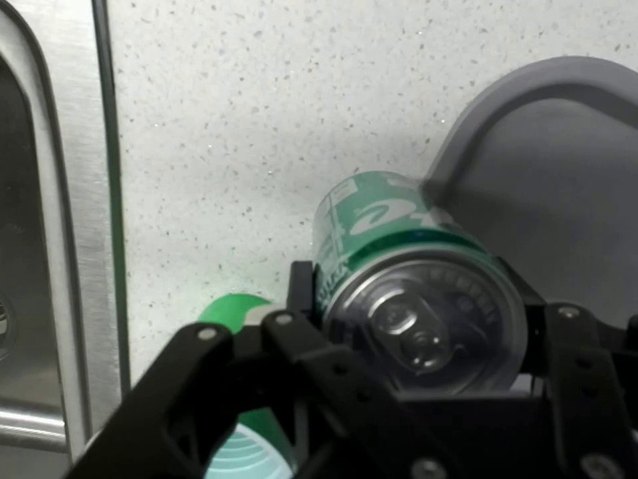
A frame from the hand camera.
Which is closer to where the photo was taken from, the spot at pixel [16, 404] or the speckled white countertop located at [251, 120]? The speckled white countertop located at [251, 120]
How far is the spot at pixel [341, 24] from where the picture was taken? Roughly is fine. 24 cm
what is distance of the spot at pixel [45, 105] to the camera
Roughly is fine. 26 cm
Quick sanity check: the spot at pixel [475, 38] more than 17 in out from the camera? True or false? False
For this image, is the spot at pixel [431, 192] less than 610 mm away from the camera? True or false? True
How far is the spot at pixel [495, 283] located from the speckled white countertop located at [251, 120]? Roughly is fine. 17 cm
